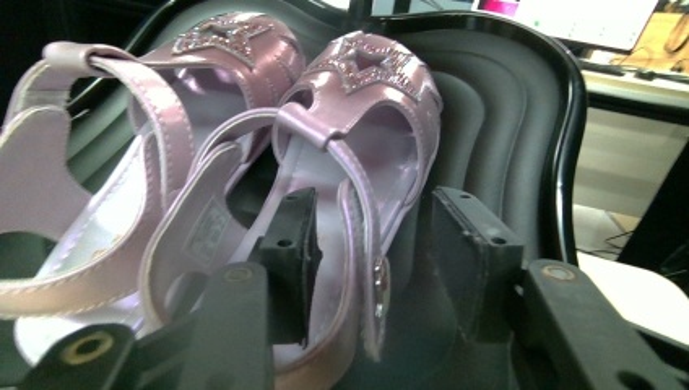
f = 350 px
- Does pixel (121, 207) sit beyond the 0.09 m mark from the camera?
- Yes.
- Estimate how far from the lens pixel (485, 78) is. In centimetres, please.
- Approximately 21 cm.
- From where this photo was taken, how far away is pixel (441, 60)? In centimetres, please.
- About 22 cm from the camera.
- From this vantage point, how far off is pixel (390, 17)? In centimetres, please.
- Roughly 23 cm from the viewpoint.
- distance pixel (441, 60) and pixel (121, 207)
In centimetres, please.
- ~19 cm
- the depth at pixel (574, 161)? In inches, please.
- It's about 7 in away.
